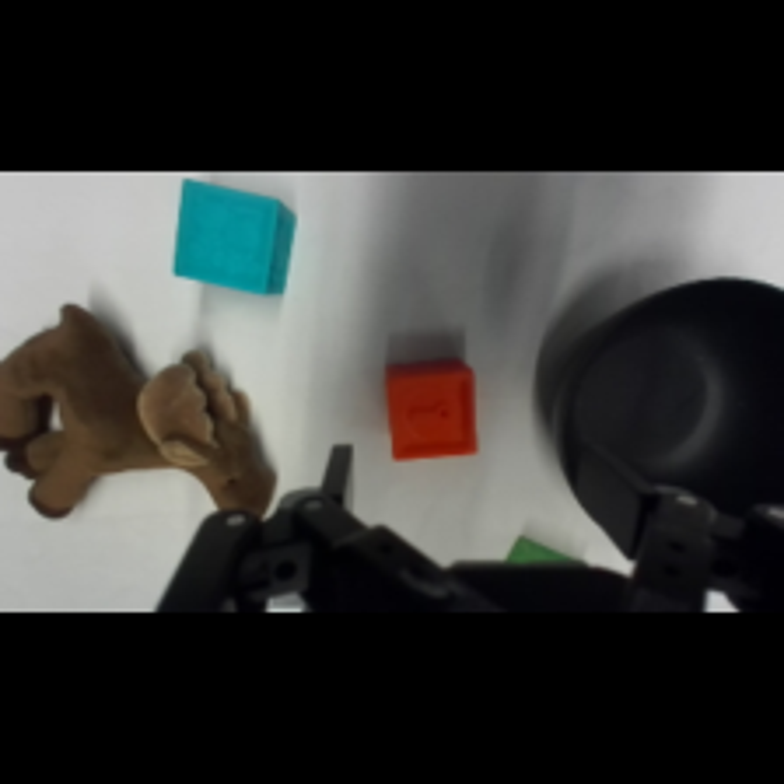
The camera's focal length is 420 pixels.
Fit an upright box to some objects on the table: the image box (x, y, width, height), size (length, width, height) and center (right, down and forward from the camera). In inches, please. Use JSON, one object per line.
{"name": "teal block", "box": [175, 182, 123, 112], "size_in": [2.4, 2.3, 1.9], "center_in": [-3.9, -3.8, 11.0]}

